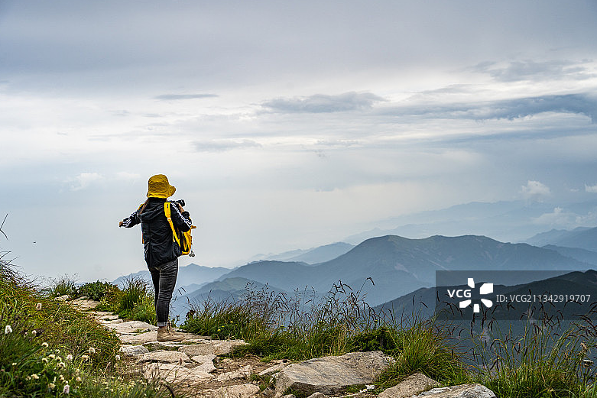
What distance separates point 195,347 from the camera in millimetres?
7186

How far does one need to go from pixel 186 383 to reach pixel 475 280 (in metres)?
4.62

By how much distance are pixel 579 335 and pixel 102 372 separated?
4.49m

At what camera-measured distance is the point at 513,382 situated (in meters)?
4.37

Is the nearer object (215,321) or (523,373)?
(523,373)

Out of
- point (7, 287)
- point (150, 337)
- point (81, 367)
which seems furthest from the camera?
point (150, 337)

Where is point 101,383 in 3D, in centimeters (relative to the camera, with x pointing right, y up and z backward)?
(-152, -142, -376)

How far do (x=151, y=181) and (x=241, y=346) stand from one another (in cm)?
281

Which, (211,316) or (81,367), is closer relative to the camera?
(81,367)

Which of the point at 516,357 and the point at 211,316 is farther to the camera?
the point at 211,316

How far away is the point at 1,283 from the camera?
21.0ft

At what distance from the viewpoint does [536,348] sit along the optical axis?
449cm

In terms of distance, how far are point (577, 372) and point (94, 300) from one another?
10.7 metres

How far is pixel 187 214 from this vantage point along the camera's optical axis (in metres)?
7.57

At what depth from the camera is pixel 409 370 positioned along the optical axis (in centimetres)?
534

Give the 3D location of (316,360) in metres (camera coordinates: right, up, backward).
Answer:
(0.22, -1.91, -5.79)

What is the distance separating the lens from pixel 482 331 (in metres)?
4.86

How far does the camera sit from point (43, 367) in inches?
146

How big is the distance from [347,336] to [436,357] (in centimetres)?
140

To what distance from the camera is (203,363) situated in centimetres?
635

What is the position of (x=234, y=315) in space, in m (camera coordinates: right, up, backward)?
(-1.11, -2.02, -8.44)

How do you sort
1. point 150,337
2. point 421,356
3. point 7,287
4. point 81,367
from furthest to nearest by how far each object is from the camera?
point 150,337 > point 7,287 > point 421,356 > point 81,367

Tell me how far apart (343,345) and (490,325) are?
220 cm
